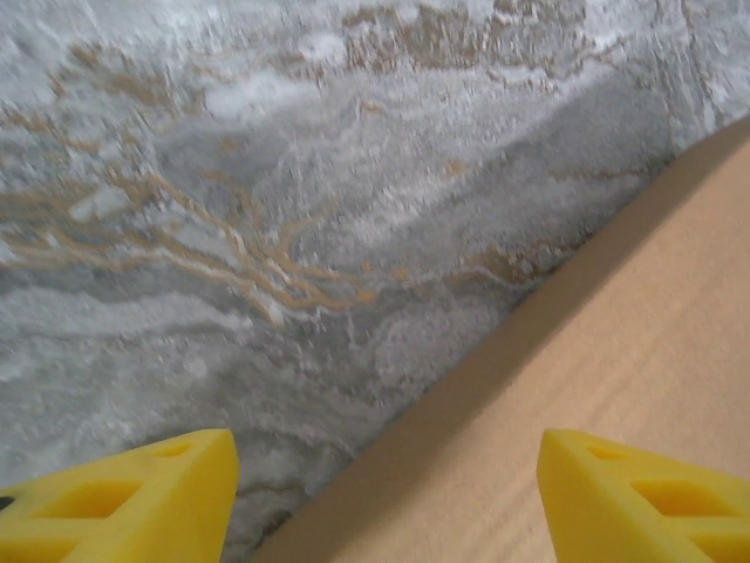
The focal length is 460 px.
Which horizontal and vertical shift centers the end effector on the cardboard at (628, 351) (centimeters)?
Right: 7 centimeters; up: 0 centimeters
